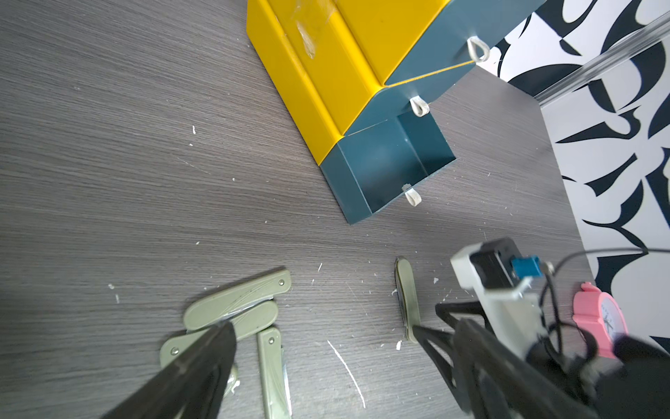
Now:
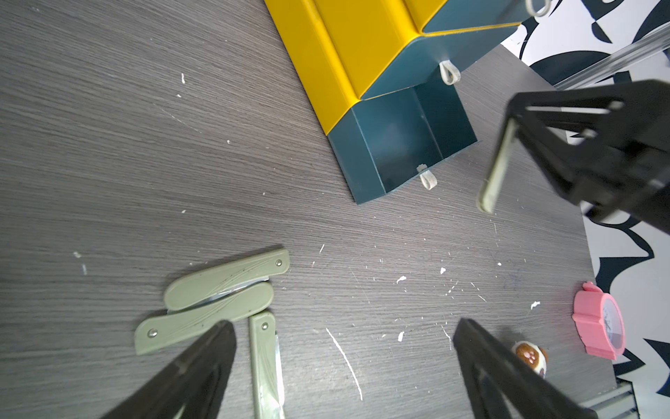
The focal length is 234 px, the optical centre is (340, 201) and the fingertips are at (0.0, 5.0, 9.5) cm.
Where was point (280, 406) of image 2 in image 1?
[289, 415]
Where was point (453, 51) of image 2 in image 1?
[421, 88]
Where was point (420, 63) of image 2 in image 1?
[392, 101]
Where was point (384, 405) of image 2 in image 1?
[387, 412]
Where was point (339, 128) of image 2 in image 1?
[328, 159]
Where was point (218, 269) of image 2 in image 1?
[229, 291]
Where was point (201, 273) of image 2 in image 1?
[214, 296]
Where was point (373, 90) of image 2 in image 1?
[354, 128]
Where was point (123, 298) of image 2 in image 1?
[149, 321]
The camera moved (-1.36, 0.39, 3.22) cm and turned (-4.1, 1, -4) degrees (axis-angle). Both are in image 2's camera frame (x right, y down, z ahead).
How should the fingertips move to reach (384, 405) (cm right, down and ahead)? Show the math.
Same point in image 1: (387, 412)
Lens distortion: small
With the camera's turn undone = (387, 412) rotated by (4.1, -1, 4) degrees = (367, 385)
Parallax in y = 385 - 405 = -20 px
Pixels from centre = 385 - 201 = 184 px
Depth = (focal length * move down - pixels from centre * move ahead) / parallax = (234 * 0.39 - 184 * 3.22) / (-20) = (91.26 - 592.48) / (-20) = -501.22 / (-20) = 25.1 cm
Right of the camera: about 4.7 cm
Down from the camera: about 20.5 cm
From the fingertips = (right, down, depth) - fingertips = (4.7, 20.5, 25.1) - (0.0, 5.0, 9.5) = (4.7, 15.5, 15.6) cm
Between the fingers? no
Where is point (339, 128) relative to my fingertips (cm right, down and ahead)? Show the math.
Same point in image 1: (328, 159)
Lens distortion: small, but non-square pixels can throw off triangulation
Estimated depth: about 25.4 cm
Right of the camera: about -0.2 cm
Down from the camera: about -7.4 cm
From the fingertips = (right, down, depth) - fingertips = (-0.2, -7.4, 25.4) - (0.0, 5.0, 9.5) = (-0.2, -12.4, 15.9) cm
Between the fingers? no
